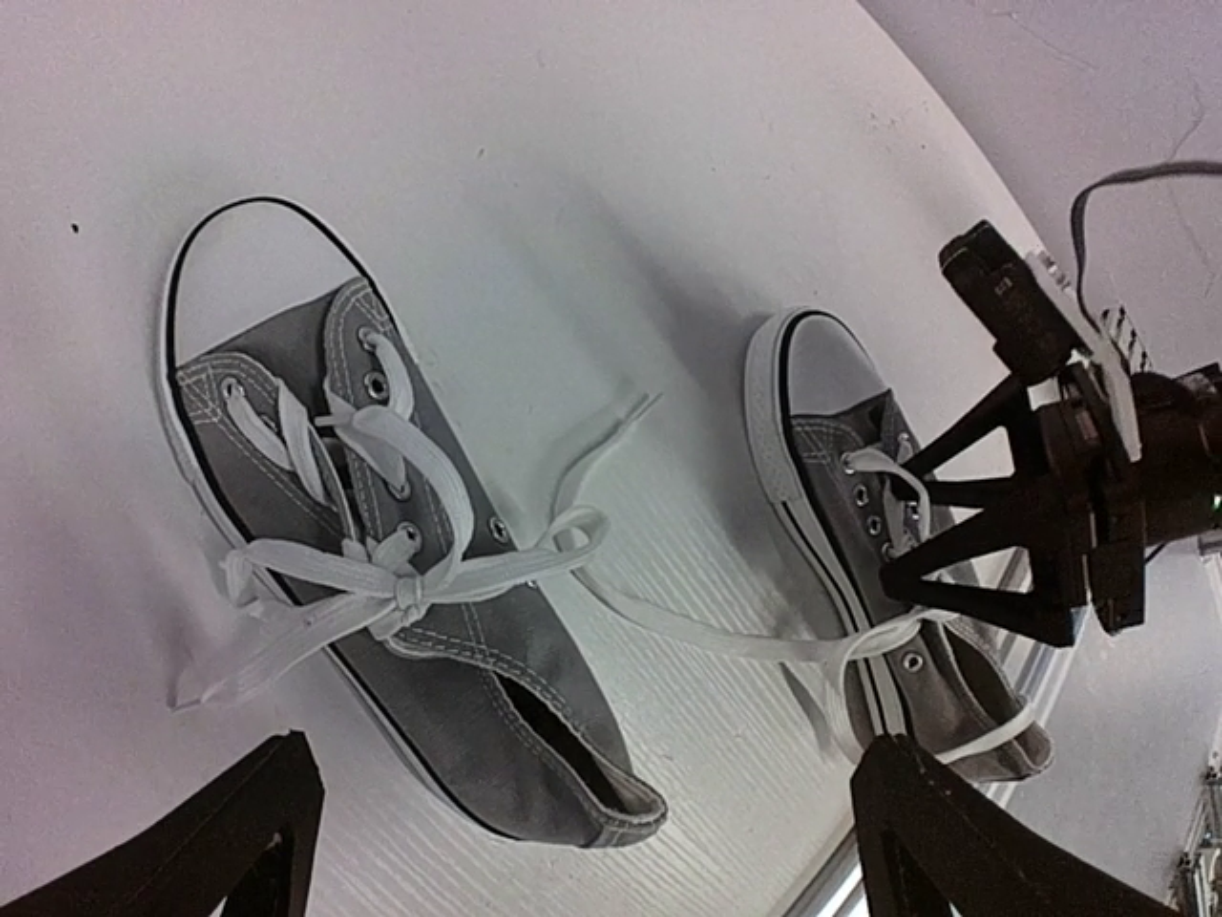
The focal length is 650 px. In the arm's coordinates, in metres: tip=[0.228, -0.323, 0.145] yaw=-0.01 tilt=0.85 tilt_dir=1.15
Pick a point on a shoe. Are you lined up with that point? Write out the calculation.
Shoe: at (375, 554)
Going straight down, the gripper lands at: (455, 713)
Offset right in the picture ≈ -0.028 m
Offset up in the picture ≈ 0.045 m
Picture right, in the arm's axes = (cos(yaw), sin(yaw)) = (cos(-0.01), sin(-0.01)) = (1.000, -0.010)
Picture up, in the arm's axes = (-sin(yaw), cos(yaw)) = (0.010, 1.000)
Move = offset right * picture right + offset up * picture up = -0.028 * (1.000, -0.010) + 0.045 * (0.010, 1.000) = (-0.028, 0.045) m
Target = tip + move = (0.228, -0.323) + (-0.028, 0.045) = (0.200, -0.278) m
Length of the move = sqrt((-0.028)^2 + 0.045^2) = 0.053 m
Lined up (within 0.02 m)? 0.053 >= 0.02, so no
